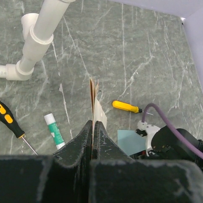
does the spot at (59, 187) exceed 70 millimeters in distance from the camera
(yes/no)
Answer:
no
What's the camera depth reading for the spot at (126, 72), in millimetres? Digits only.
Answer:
566
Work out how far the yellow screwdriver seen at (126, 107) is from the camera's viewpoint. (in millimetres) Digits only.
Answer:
513
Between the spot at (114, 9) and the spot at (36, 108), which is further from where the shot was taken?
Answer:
spot at (114, 9)
